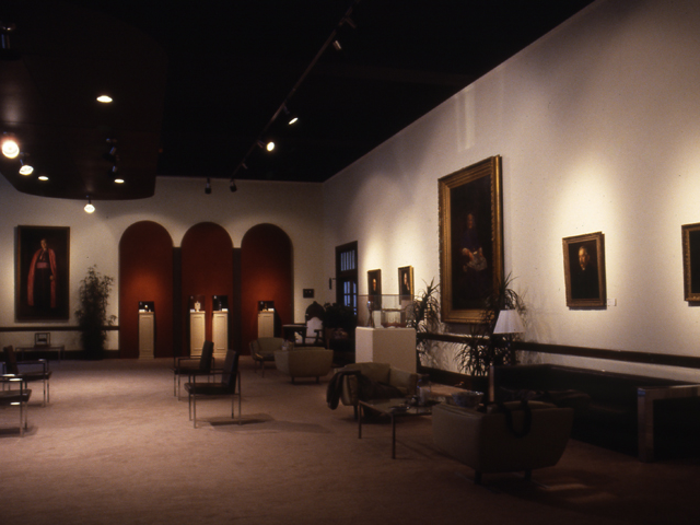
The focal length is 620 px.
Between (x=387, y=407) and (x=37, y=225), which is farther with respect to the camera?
(x=37, y=225)

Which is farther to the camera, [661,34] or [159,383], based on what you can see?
[159,383]

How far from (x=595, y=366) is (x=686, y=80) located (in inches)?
127

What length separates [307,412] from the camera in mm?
7972

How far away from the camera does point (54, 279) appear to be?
52.7 feet

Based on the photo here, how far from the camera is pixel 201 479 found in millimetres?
4982

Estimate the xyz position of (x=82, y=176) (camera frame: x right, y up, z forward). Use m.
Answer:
(-5.57, 1.79, 12.94)

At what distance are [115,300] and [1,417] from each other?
8.88m

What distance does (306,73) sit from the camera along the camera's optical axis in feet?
29.6

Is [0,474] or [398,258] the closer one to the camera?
[0,474]

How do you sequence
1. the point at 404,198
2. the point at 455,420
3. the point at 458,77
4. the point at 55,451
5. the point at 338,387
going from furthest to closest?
the point at 404,198 → the point at 458,77 → the point at 338,387 → the point at 55,451 → the point at 455,420

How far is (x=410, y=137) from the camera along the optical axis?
12.1 meters

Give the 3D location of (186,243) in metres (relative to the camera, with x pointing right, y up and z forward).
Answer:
(-4.49, 0.53, 17.09)

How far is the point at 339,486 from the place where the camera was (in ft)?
15.7

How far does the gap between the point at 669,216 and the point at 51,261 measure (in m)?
14.7

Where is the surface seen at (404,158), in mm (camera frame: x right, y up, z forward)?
(1080, 2084, 12463)

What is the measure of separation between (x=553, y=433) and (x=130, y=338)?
14080 millimetres

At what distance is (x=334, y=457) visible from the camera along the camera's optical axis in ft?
18.7

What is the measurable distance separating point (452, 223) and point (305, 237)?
8.24 metres

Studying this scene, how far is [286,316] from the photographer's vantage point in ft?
58.7

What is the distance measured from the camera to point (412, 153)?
474 inches

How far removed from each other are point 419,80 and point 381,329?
3945 mm

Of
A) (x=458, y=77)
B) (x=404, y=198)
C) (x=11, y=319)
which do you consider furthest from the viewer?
(x=11, y=319)
